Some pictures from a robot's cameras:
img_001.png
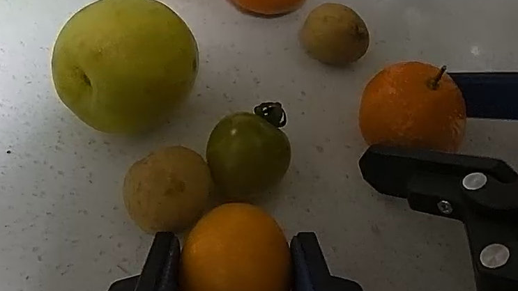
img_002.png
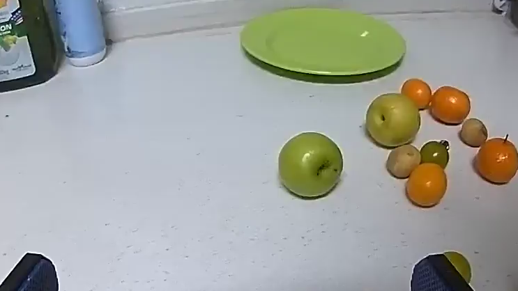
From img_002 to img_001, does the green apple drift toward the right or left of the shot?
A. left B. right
A
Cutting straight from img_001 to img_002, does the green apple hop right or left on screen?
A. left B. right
B
